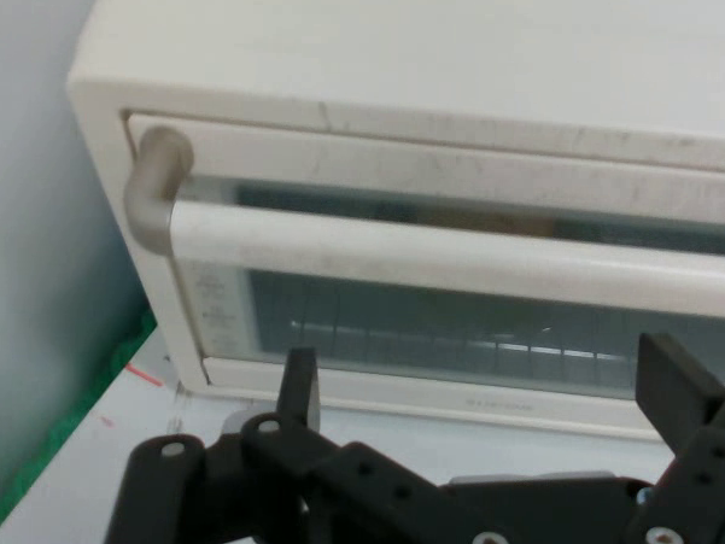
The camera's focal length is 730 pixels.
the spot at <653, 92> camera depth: 11 inches
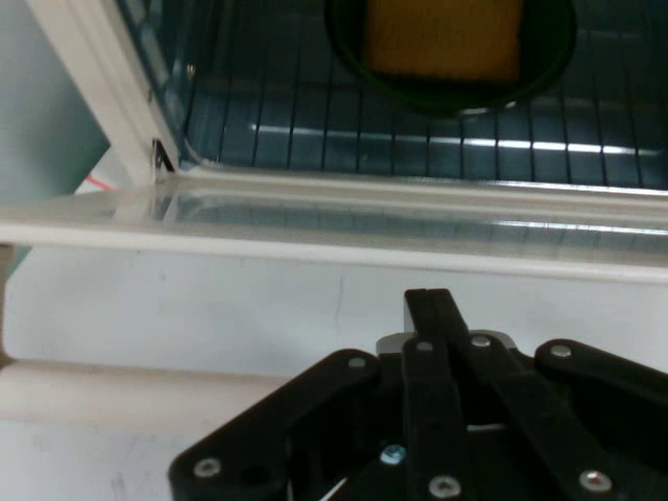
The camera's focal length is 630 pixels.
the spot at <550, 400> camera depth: 4 inches
